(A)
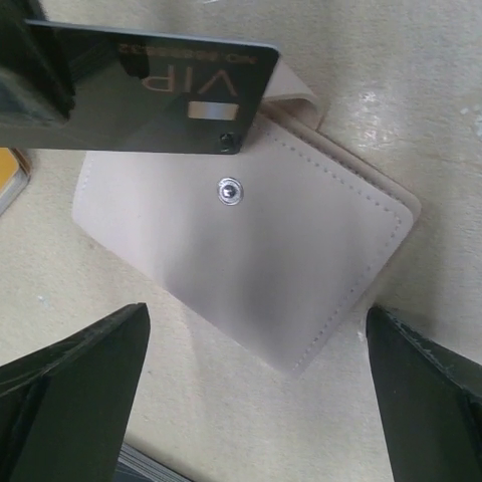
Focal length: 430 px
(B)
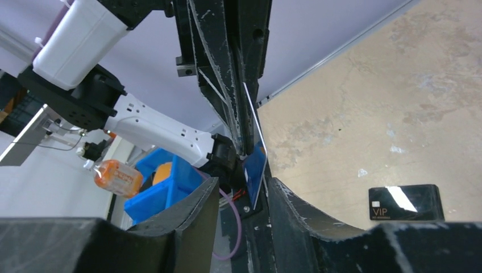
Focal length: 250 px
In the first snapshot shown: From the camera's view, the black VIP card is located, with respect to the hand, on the left.
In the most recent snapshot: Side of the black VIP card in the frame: right.
